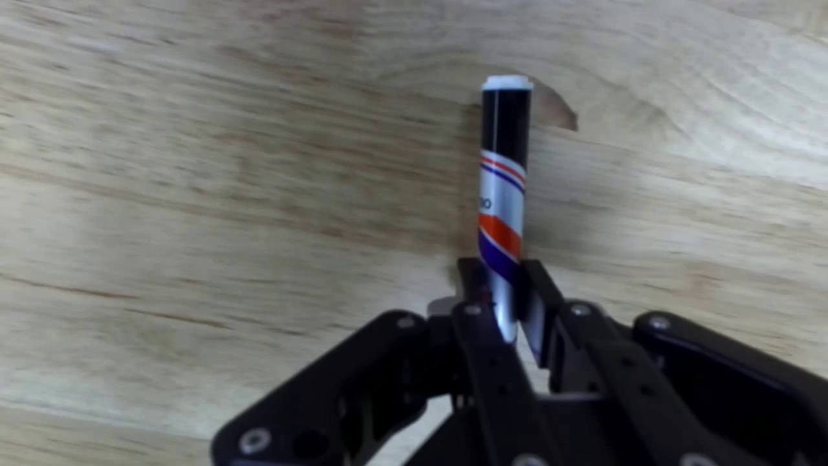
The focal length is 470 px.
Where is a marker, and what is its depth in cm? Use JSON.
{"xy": [507, 89], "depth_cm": 15.0}
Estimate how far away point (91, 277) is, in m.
0.178
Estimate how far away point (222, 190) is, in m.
0.173
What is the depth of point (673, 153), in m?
0.177
